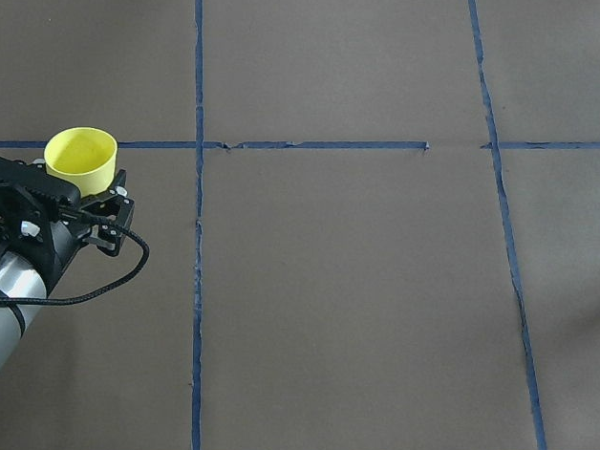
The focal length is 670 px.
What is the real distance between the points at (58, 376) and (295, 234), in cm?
33.9
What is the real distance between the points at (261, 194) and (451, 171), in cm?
25.7
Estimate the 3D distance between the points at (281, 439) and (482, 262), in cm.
34.0
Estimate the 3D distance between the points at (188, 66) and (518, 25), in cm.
48.3
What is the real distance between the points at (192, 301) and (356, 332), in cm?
20.4
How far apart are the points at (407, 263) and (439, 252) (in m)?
0.044
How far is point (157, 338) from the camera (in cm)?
80.5
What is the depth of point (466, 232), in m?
0.856
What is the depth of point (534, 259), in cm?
84.4
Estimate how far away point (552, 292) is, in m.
0.829
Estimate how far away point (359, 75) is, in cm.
94.0
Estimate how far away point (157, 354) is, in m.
0.797
